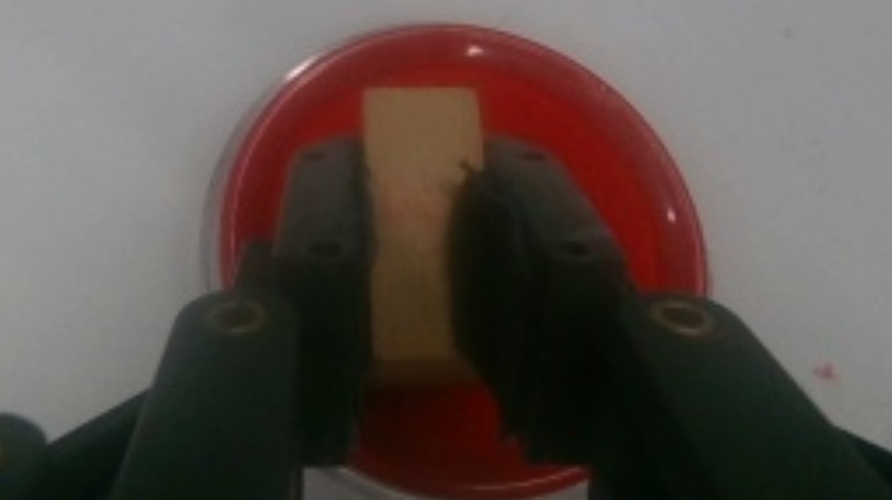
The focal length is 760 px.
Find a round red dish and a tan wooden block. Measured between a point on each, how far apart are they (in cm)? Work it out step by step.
Round red dish: pixel (648, 218), depth ≈ 12.3 cm
Tan wooden block: pixel (421, 218), depth ≈ 9.9 cm
Offset in the image plane ≈ 3.9 cm
Depth offset = 12.3 − 9.9 = 2.4 cm
Distance = √(offset in the image plane² + depth offset²) = √(3.9² + 2.4²) = 4.6 cm
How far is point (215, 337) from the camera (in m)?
0.07
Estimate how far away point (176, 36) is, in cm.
14.2
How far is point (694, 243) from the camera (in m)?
0.12
